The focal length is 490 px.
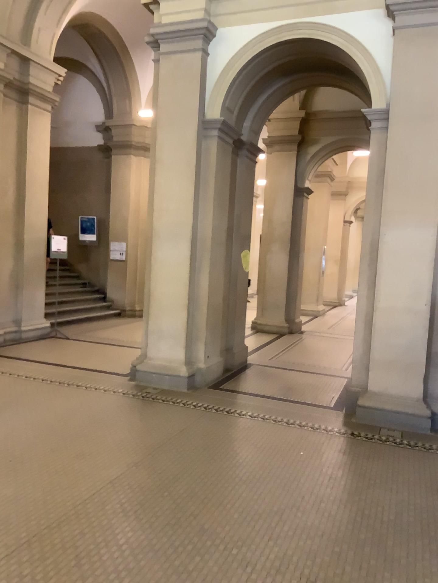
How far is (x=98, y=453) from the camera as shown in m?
3.80

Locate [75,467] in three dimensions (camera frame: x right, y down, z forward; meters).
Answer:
(-1.04, 1.32, 3.55)

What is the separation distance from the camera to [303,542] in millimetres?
2791

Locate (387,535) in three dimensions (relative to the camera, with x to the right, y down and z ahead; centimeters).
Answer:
(101, 149, 291)

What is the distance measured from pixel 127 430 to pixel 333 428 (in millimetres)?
1902

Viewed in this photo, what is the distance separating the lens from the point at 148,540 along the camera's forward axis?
2.71m

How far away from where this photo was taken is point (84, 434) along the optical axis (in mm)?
4148

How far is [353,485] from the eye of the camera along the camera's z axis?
139 inches

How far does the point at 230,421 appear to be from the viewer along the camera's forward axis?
4.64m

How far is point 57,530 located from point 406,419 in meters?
3.29

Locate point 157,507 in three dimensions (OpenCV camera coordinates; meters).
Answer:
(-0.38, 1.39, 3.05)

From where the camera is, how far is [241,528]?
2.89 meters

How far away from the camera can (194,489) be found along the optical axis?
10.8ft

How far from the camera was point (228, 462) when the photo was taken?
12.4ft
